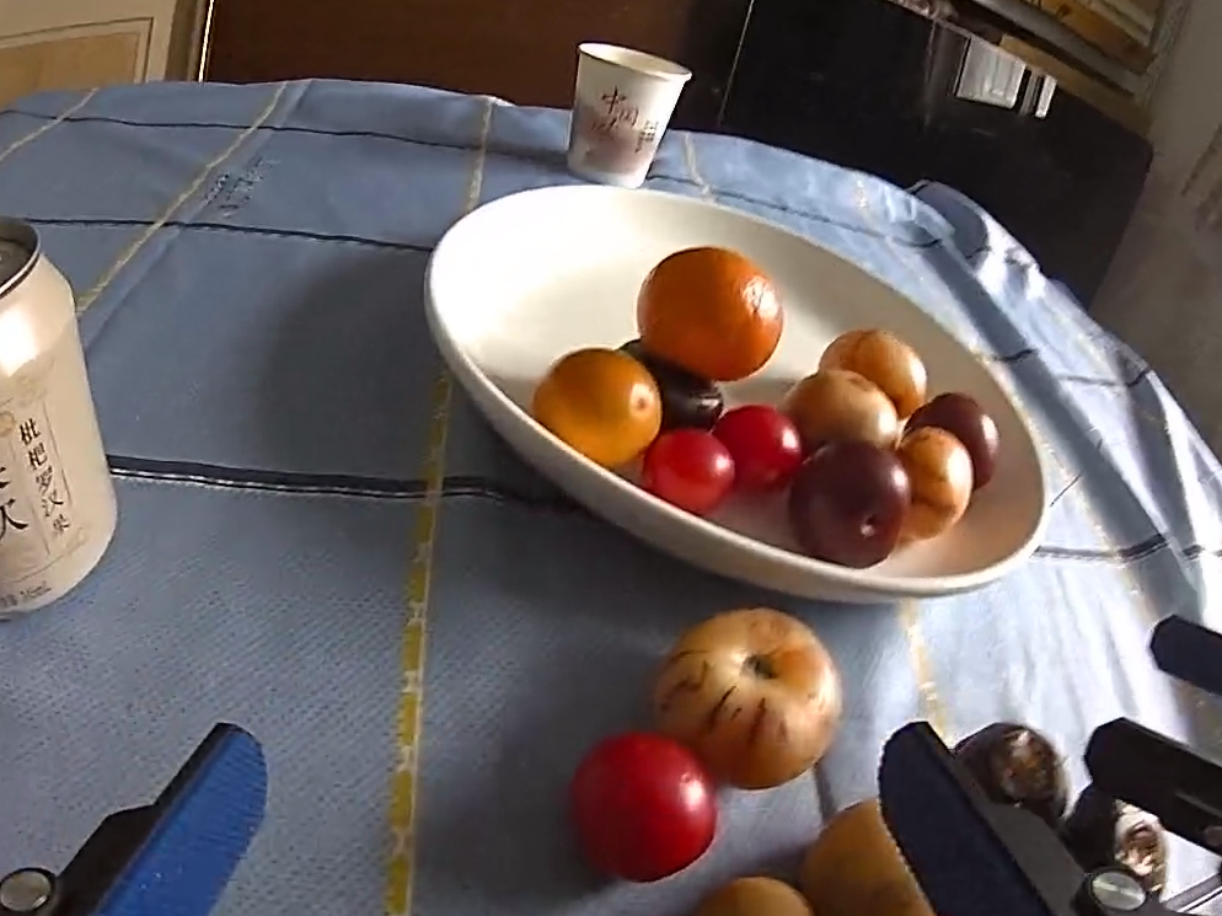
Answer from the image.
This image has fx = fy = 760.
Which of the red tomato near 639,797 or the paper cup would a ball rolled straight from the camera at constant speed hit first, if aimed at each in turn?
Answer:
The red tomato.
If a sensor reports each object's distance from the lens in meters, which reading would be higher, the red tomato near 639,797 or the paper cup?
Answer:
The paper cup.
